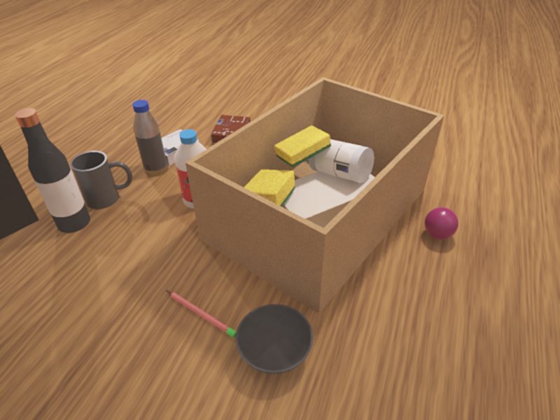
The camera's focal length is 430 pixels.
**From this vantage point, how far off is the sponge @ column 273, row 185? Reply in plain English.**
Approximately 73.4 cm.

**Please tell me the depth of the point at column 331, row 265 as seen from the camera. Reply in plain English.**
It's roughly 61.8 cm from the lens.

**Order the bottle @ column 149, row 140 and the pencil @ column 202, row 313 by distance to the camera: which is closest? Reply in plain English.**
The pencil is the nearer one.

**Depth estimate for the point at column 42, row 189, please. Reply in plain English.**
73.5 cm, roughly.

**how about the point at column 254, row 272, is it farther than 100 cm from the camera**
no

